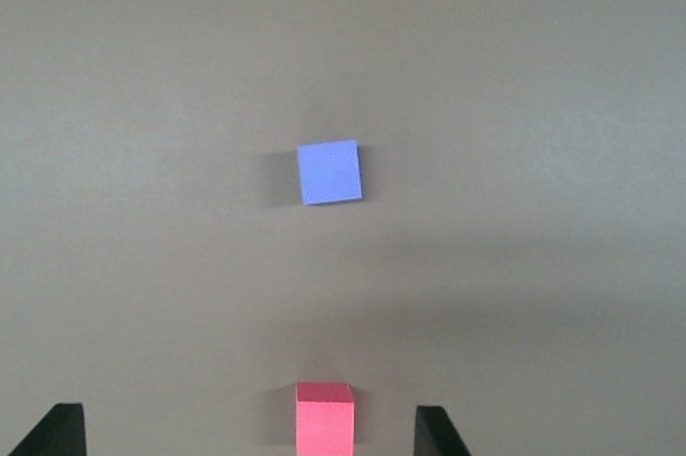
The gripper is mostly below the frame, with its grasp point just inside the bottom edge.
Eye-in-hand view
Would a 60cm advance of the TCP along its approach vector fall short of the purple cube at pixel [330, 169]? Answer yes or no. No.
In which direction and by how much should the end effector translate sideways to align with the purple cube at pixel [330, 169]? To line the gripper up with the purple cube at pixel [330, 169], it needs to move 56mm right.
